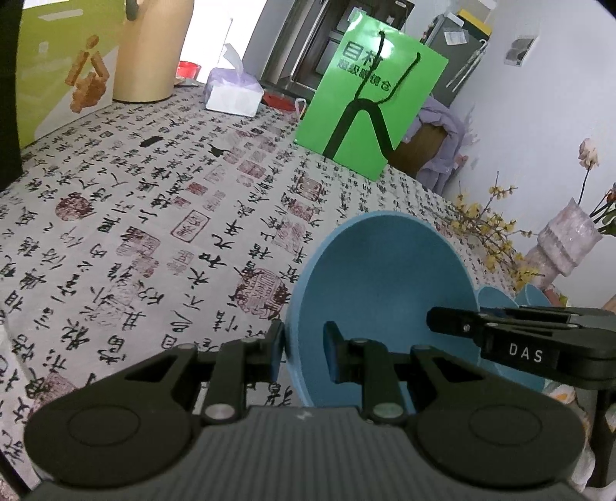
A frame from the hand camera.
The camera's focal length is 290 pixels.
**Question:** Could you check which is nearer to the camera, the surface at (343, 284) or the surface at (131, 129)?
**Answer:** The surface at (343, 284).

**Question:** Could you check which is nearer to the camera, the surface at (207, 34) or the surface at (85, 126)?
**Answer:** The surface at (85, 126).

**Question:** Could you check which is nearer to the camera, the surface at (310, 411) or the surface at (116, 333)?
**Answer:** The surface at (310, 411).

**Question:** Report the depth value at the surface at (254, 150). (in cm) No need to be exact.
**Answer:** 44 cm.

